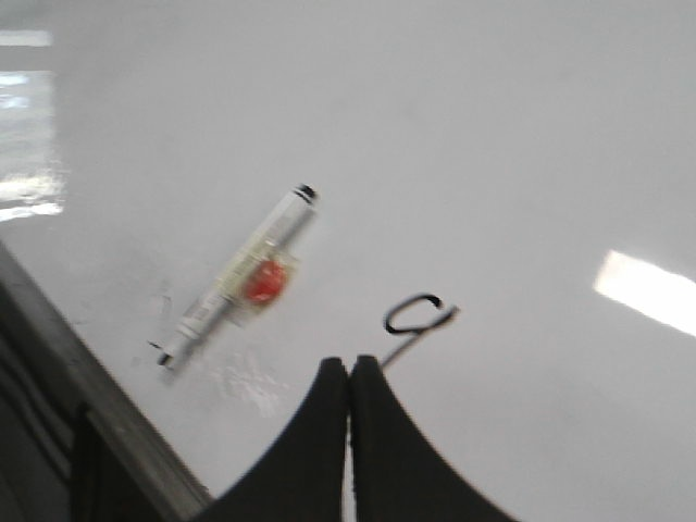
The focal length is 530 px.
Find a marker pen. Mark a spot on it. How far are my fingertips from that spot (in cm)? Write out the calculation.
Where the fingertips would meet: at (355, 394), depth ≈ 11.7 cm
Marker pen: at (290, 214), depth ≈ 34.4 cm
Ahead = object depth - fingertip depth = 34.4 - 11.7 = 22.7 cm
Right of the fingertips ≈ -4.1 cm
Down from the fingertips ≈ -5.4 cm
Distance = sqrt(ahead^2 + right^2 + down^2) = sqrt(22.7^2 + (-4.1)^2 + (-5.4)^2) = 23.7 cm
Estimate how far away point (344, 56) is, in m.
0.406
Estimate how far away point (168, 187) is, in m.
0.413
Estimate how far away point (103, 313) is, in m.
0.371
